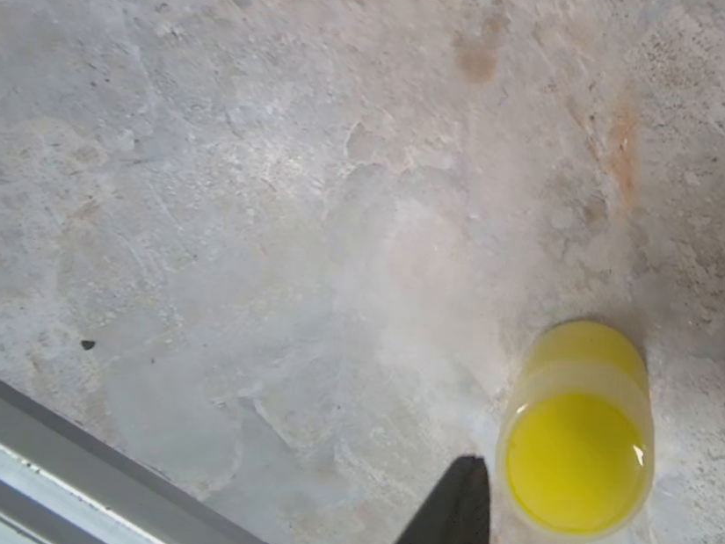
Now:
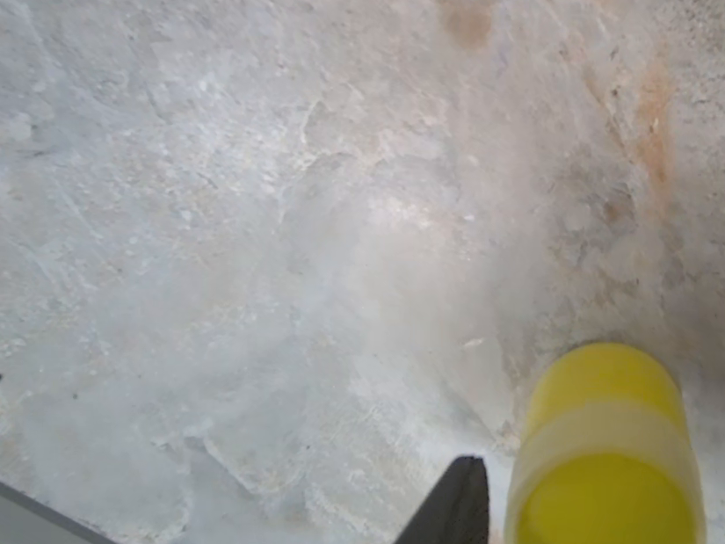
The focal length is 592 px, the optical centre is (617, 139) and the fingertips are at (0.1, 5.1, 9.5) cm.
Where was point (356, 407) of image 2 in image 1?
[379, 374]
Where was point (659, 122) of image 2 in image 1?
[627, 141]
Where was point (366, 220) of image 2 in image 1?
[392, 218]
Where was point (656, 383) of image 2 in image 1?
[625, 357]
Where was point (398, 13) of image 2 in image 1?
[423, 54]
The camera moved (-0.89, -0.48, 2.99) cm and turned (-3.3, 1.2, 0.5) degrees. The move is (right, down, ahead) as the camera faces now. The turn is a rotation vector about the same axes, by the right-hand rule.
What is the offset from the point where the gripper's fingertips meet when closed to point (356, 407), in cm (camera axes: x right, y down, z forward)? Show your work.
In image 1: (379, 374)
Lens distortion: small
Corrected for the turn = (379, 374) rotated by (3.3, -1.2, -0.5) degrees = (372, 339)
Shift in y = 339 - 407 = -68 px
Pixels from centre = 339 - 139 = 200 px
Depth = (focal length * move down - pixels from centre * move ahead) / shift = (592 * (-0.48) - 200 * 2.99) / (-68) = (-284.16 - 598) / (-68) = -882.16 / (-68) = 13.0 cm
Right of the camera: about -5.7 cm
Down from the camera: about 5.5 cm
Offset = (right, down, depth) - fingertips = (-5.7, 5.5, 13.0) - (0.1, 5.1, 9.5) = (-5.8, 0.4, 3.5) cm
Between the fingers? no
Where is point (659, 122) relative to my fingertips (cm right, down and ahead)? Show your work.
In image 1: (627, 141)
Lens distortion: small
Corrected for the turn = (627, 141) rotated by (3.3, -1.2, -0.5) degrees = (614, 107)
Shift in x = 614 - 659 = -45 px
Pixels from centre = 614 - 617 = -3 px
Depth = (focal length * move right - pixels from centre * move ahead) / shift = (592 * (-0.89) - (-3) * 2.99) / (-45) = (-526.88 - (-8.97)) / (-45) = -517.91 / (-45) = 11.5 cm
Right of the camera = (x - centre x) * depth / focal length = (659 - 617) * 11.5 / 592 = 0.8 cm
Down from the camera = (y - centre y) * depth / focal length = (122 - 139) * 11.5 / 592 = -0.3 cm
Offset = (right, down, depth) - fingertips = (0.8, -0.3, 11.5) - (0.1, 5.1, 9.5) = (0.7, -5.4, 2.0) cm
Between the fingers? no
